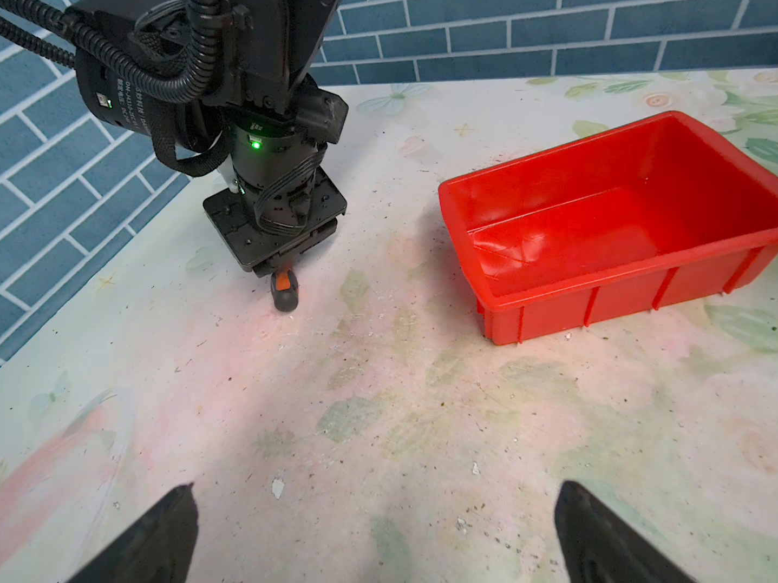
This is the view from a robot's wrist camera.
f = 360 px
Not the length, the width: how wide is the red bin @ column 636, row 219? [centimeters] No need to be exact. About 14 cm.
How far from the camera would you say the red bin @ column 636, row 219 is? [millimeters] About 309 mm.
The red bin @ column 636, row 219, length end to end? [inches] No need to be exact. About 8 in.
